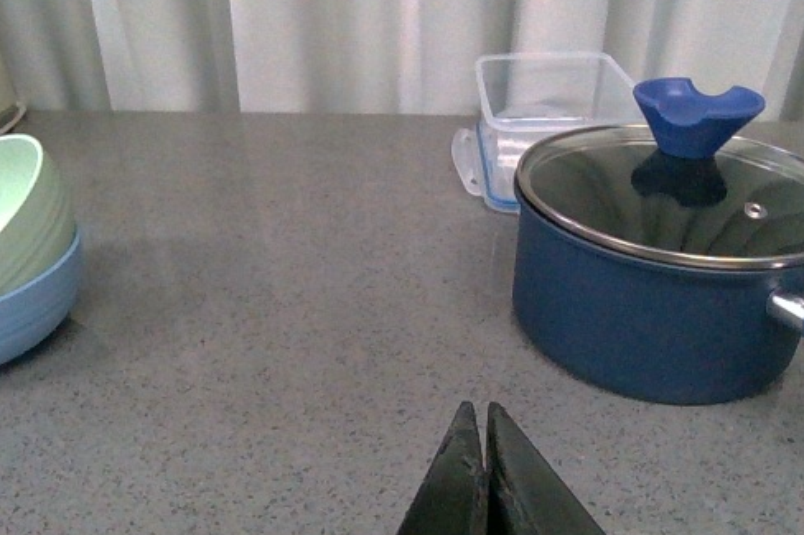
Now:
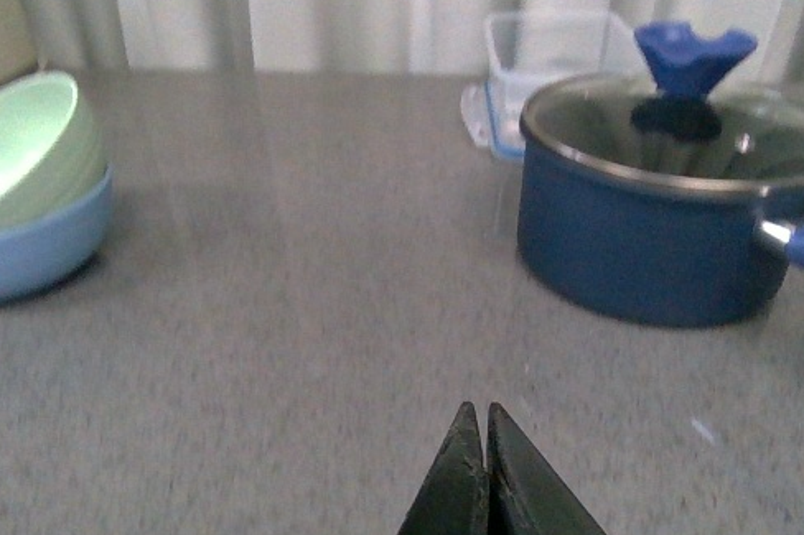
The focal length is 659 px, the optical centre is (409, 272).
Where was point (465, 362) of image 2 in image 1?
hidden
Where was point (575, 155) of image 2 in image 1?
[573, 225]
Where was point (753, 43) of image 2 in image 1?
[760, 103]
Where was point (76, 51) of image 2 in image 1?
[57, 93]
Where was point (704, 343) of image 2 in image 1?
[714, 421]
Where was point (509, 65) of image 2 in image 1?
[501, 107]
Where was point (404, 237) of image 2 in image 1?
[393, 300]
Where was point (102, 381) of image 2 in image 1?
[64, 474]
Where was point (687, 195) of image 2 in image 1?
[694, 270]
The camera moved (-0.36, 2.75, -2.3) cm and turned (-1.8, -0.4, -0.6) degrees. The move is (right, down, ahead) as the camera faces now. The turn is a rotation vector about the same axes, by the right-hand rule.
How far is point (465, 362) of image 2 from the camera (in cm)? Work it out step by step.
Match in image 1: hidden, so can't triangulate
Depth ≈ 33.2 cm
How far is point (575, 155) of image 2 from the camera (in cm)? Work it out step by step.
Match in image 1: (573, 225)
Lens distortion: small
With the camera's turn undone = (573, 225) rotated by (1.8, 0.4, 0.6) degrees = (579, 206)
Shift in y = 206 - 155 = 51 px
Pixels from centre = 206 - 272 = -66 px
Depth = (focal length · move down - pixels from centre · move ahead) / shift = (659 · 2.75 - (-66) · (-2.3)) / 51 = (1812.25 - 151.8) / 51 = 1660.45 / 51 = 32.6 cm
